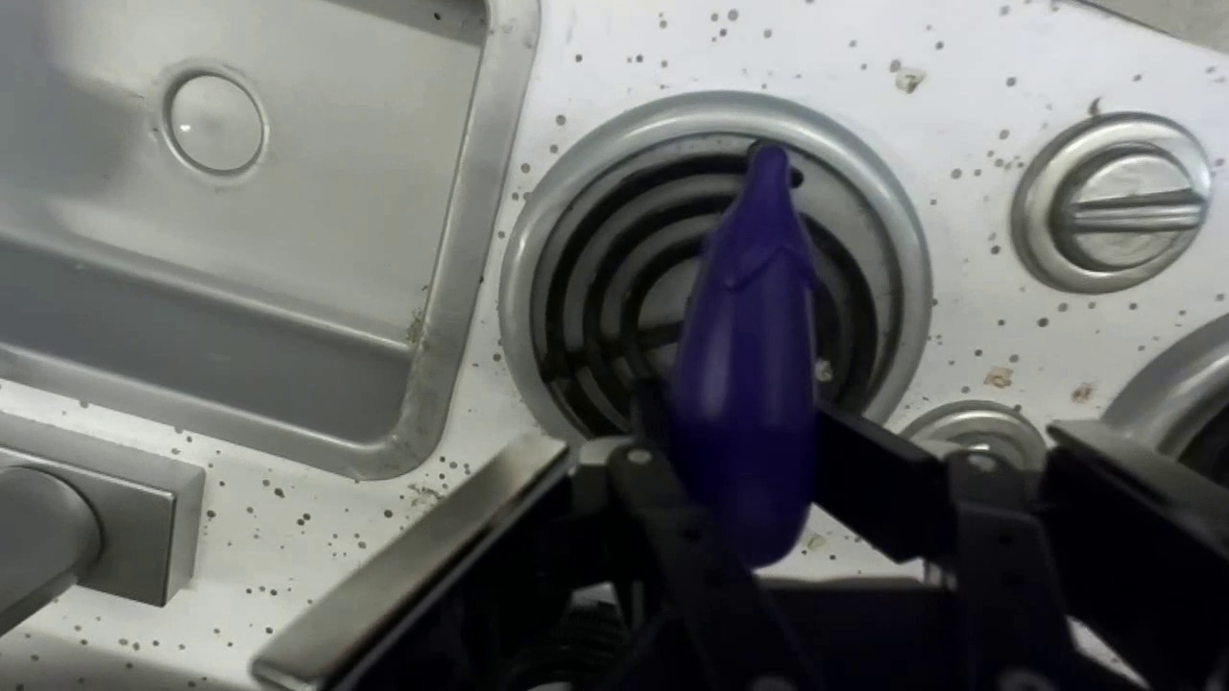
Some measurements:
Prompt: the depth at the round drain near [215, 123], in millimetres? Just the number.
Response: 274

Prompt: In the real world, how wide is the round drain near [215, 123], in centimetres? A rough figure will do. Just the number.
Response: 4

